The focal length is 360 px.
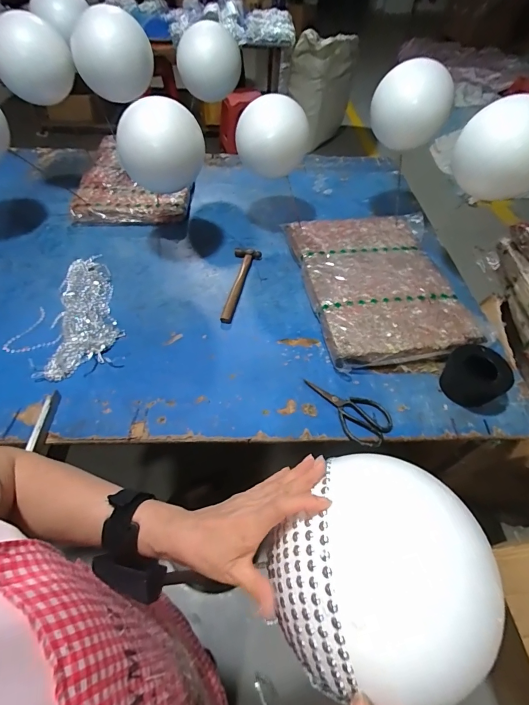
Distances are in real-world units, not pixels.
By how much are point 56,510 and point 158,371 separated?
0.45m

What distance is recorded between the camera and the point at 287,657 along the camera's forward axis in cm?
106.5

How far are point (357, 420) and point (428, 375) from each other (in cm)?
22.0

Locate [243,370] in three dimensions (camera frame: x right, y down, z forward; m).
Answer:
(-0.047, 0.039, 0.795)

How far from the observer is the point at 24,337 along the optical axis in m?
0.84

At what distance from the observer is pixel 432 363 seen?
832 mm

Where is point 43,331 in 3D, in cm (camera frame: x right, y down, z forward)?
(-53.5, -5.2, 85.1)

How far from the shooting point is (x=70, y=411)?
715mm

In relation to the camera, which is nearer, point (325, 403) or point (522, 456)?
point (325, 403)

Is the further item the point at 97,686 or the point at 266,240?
the point at 266,240

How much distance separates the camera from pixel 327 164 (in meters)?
1.47

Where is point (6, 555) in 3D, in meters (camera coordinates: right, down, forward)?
(-0.162, 0.127, 0.225)

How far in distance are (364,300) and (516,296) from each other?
461 mm

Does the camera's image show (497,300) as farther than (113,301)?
Yes

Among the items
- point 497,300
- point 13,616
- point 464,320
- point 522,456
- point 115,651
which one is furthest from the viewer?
point 497,300

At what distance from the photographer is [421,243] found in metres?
1.06

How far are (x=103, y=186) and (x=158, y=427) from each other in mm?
936

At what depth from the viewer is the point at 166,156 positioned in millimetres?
856

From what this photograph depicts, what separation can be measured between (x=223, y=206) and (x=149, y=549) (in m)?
1.16

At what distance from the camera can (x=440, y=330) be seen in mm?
825

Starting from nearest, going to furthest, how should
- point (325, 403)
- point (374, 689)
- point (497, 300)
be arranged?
point (374, 689), point (325, 403), point (497, 300)

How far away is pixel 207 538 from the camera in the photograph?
0.32 m

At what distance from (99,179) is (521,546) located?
1.51 meters
